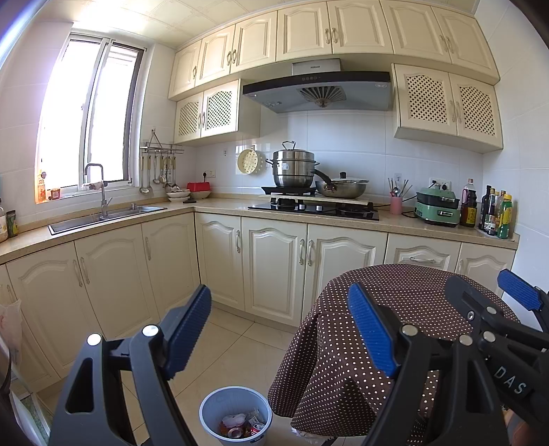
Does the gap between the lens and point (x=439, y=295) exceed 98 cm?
no

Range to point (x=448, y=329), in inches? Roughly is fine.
11 in

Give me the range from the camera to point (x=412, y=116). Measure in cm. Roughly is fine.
93 cm

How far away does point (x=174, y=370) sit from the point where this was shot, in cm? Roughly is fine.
7 cm

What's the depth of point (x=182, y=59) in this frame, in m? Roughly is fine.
1.46 m

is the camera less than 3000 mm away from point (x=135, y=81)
yes

